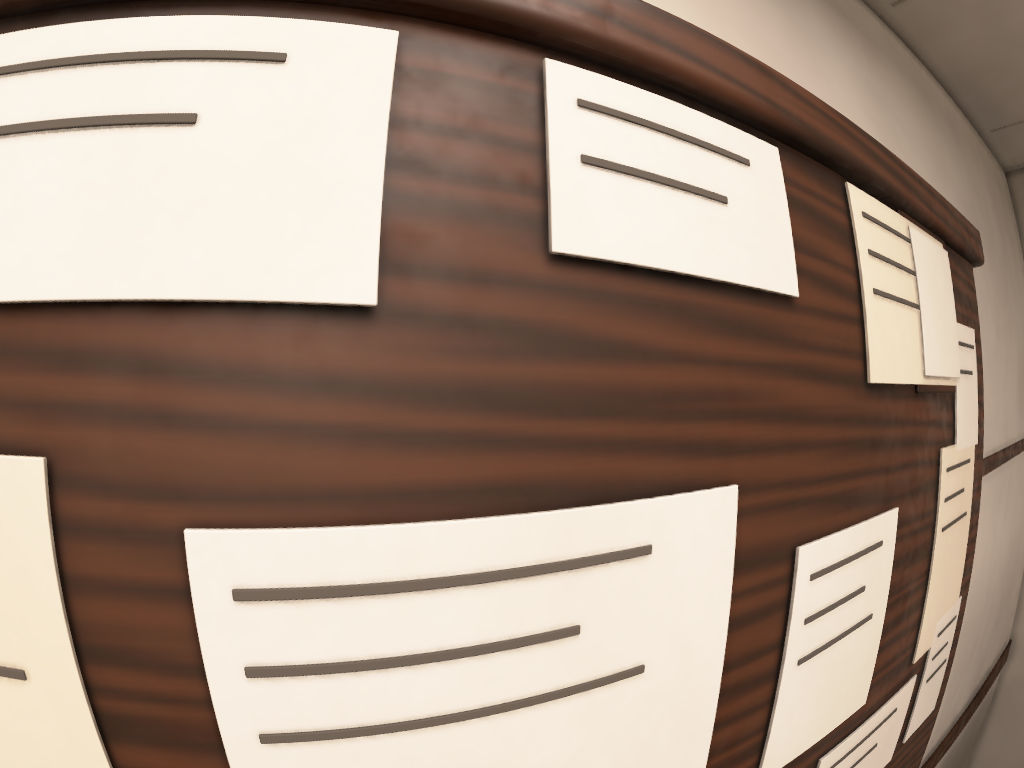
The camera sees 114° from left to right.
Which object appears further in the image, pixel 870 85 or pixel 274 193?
pixel 870 85

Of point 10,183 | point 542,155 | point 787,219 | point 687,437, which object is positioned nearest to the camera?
point 10,183

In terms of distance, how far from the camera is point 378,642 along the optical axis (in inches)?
8.55

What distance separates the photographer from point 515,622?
0.806 ft

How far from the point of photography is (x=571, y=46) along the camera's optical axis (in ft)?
0.91

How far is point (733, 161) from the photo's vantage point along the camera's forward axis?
0.33 meters

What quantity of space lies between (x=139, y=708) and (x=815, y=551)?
0.47 metres

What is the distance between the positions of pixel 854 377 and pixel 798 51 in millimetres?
492

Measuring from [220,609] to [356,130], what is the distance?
23.4 cm

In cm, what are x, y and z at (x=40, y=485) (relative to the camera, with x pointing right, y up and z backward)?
(-21.0, -4.5, -15.7)

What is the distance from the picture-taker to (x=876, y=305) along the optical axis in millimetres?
410

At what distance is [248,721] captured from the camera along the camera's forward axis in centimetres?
18.7

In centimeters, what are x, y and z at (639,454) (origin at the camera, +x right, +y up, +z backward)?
(7.4, -4.1, -29.0)

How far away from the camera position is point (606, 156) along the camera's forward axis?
282mm

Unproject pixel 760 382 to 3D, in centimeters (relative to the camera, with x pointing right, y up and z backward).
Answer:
(17.7, 0.1, -33.7)

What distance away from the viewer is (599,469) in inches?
10.96

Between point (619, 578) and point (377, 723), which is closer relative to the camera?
point (377, 723)

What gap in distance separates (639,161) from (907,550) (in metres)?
0.53

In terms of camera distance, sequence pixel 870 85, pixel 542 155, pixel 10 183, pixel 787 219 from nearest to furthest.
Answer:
1. pixel 10 183
2. pixel 542 155
3. pixel 787 219
4. pixel 870 85

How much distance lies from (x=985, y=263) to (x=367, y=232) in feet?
4.69

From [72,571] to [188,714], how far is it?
90mm

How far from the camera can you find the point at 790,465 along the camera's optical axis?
350 millimetres

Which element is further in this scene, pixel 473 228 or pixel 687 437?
pixel 687 437
